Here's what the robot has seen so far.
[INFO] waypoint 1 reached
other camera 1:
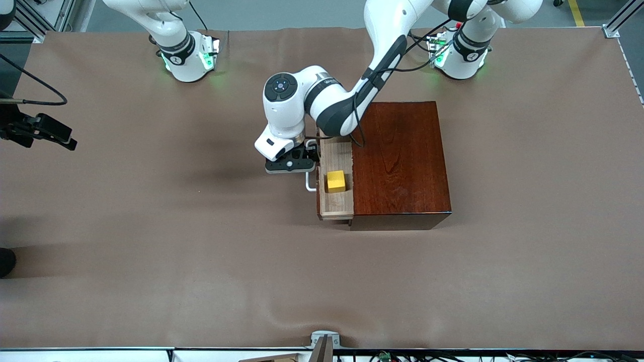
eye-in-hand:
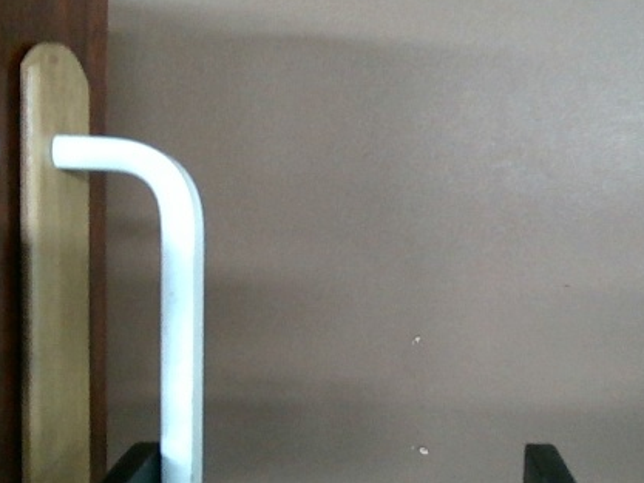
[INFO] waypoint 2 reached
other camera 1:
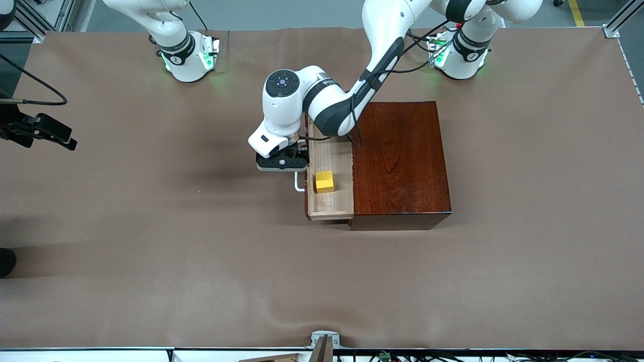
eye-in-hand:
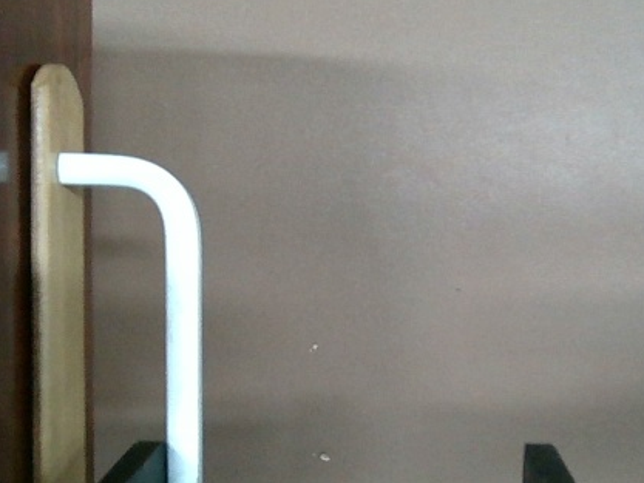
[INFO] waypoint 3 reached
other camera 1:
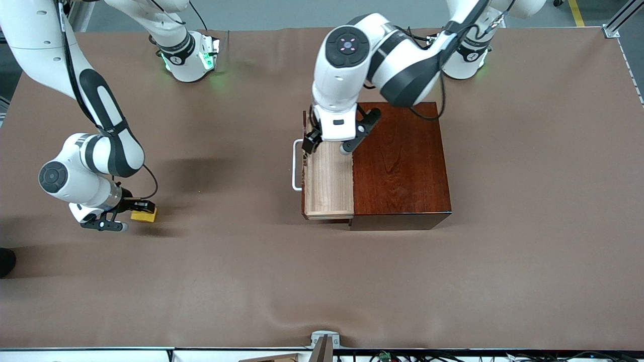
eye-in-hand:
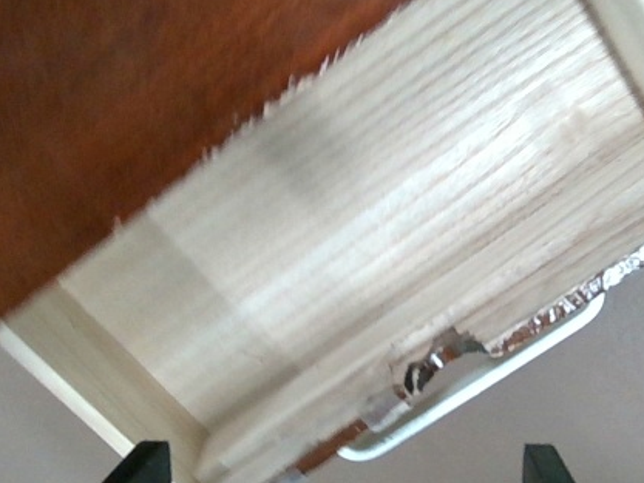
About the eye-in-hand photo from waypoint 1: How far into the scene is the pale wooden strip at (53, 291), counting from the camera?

14.4 cm

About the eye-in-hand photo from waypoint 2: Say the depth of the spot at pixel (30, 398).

13.8 cm

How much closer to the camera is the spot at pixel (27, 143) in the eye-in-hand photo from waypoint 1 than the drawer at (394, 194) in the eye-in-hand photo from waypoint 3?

16.6 cm

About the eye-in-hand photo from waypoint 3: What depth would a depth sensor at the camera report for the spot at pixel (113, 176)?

22.3 cm

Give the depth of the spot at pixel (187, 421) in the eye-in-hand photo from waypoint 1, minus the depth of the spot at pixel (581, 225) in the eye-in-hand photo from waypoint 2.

-15.1 cm

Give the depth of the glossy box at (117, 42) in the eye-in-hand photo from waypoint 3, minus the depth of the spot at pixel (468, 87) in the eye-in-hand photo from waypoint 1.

-6.6 cm

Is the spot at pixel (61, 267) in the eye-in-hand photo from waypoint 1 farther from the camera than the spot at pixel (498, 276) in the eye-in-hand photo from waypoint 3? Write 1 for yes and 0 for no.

0

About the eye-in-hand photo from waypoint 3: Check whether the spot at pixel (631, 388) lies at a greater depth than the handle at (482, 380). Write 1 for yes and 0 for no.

1

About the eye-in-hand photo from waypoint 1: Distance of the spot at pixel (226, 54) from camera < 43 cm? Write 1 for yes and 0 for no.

1

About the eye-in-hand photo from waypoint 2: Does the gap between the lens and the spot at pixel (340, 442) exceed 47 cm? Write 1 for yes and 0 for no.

0

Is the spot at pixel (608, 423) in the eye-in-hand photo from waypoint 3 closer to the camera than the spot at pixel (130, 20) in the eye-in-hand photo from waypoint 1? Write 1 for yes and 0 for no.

0

